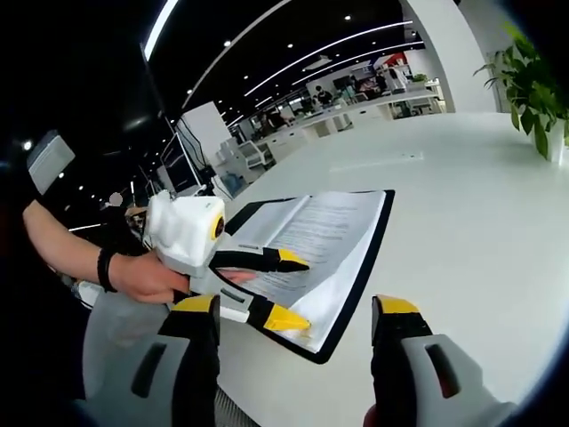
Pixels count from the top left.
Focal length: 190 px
Q: Okay, the spot at (248, 98) versus the spot at (380, 92): which one's closer to the camera?
A: The spot at (380, 92) is nearer the lens.
Q: please estimate depth for the spot at (170, 292)
A: Roughly 0.6 feet.
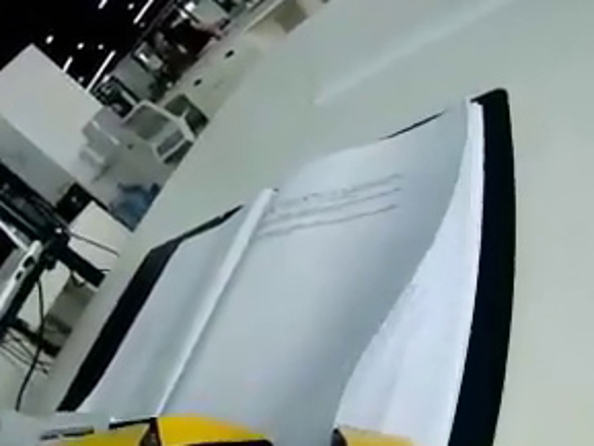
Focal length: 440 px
Q: Okay, the spot at (68, 430) versus the spot at (504, 198): which one's closer to the camera?
A: The spot at (68, 430) is nearer the lens.
Q: please estimate depth for the spot at (586, 204)
A: Roughly 0.5 feet.
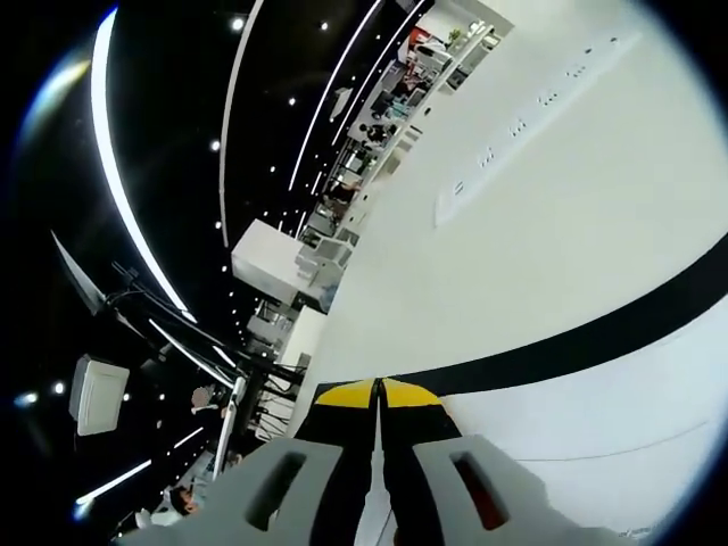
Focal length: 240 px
Q: Okay, the spot at (286, 259) versus the spot at (266, 363): which one's closer to the camera?
A: The spot at (266, 363) is nearer the lens.
Q: please estimate depth for the spot at (299, 290)
A: Roughly 13.6 feet.
